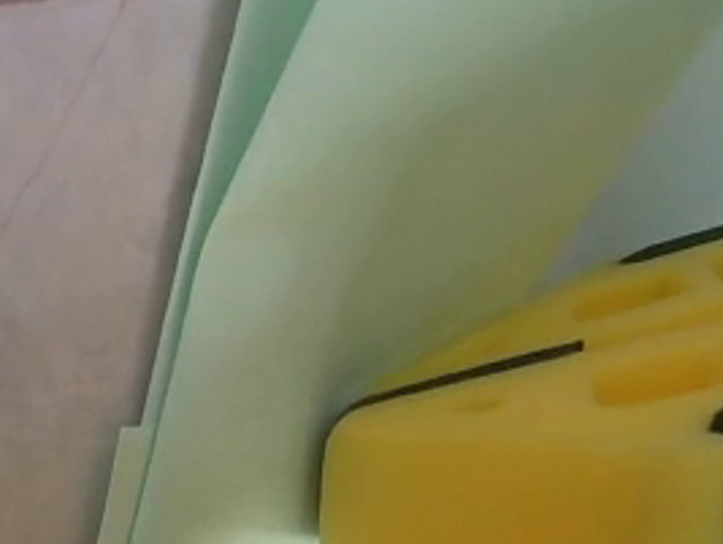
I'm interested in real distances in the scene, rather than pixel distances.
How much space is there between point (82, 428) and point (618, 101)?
2.81 inches

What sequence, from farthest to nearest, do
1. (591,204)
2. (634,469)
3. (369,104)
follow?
(591,204) > (369,104) > (634,469)

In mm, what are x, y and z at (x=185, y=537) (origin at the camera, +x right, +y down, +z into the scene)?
(-14, 21, 84)

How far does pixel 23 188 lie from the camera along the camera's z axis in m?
0.068

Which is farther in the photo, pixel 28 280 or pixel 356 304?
pixel 356 304

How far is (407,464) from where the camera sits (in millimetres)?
83

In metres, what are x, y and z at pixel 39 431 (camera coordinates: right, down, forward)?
(-0.023, 0.011, 0.072)

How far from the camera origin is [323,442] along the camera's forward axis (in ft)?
0.309

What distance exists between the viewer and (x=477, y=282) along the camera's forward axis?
0.350ft

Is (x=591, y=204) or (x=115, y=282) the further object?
(x=591, y=204)

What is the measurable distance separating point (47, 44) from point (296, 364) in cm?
3.5

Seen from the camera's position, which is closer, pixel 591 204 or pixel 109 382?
pixel 109 382

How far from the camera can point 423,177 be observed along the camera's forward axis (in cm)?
9.8

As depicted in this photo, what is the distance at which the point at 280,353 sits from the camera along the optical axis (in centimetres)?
8.8

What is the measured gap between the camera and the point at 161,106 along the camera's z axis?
0.245 feet

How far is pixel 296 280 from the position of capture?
3.47 inches

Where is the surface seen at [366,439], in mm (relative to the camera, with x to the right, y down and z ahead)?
(0, 14, 87)

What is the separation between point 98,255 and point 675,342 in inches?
1.75

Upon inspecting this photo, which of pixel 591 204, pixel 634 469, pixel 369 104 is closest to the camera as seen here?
pixel 634 469

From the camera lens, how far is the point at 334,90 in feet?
0.287

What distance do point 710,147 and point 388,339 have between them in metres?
0.063

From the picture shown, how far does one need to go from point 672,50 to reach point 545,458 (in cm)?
6.8
